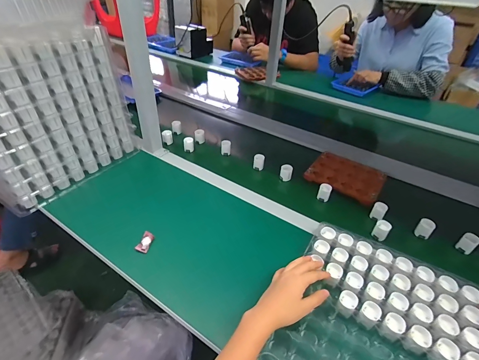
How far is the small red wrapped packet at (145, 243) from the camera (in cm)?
57.1
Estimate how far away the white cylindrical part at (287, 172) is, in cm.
76.0
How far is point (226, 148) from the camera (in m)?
0.833
